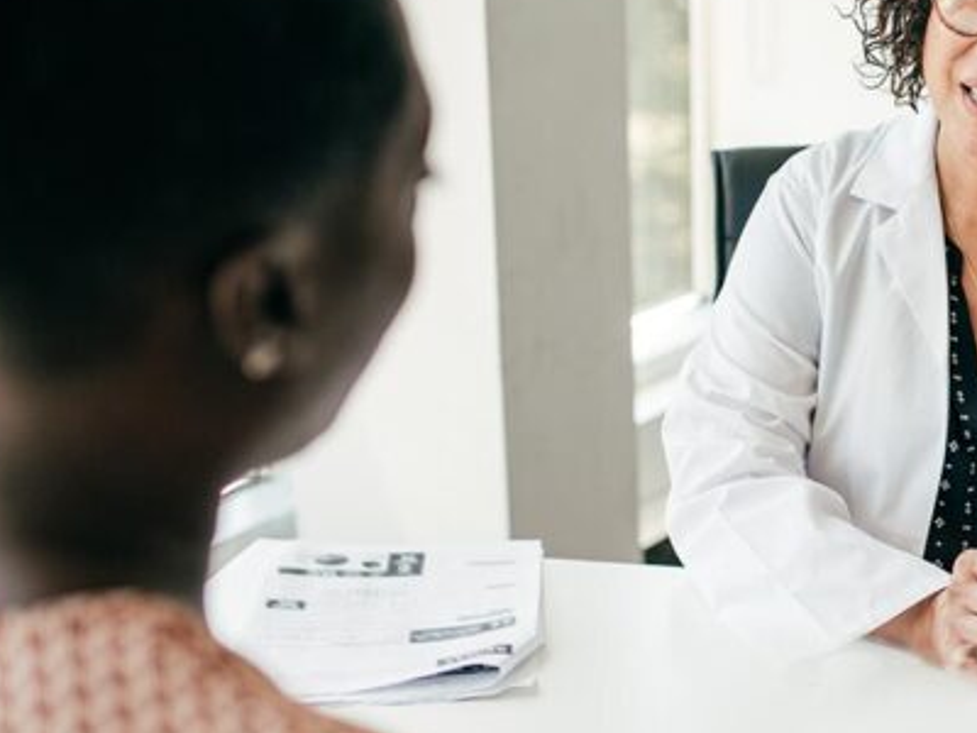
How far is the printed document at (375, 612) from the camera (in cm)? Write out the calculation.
Edges: (209, 621), (542, 623)
True span: about 29.4 cm
Span in the image = sqrt((542 - 209)^2 + (623 - 621)^2) = 333 px
Focal length: about 1660 px
Distance from the camera = focal length * true span / span in the image = 1660 * 29.4 / 333 = 146.6 cm
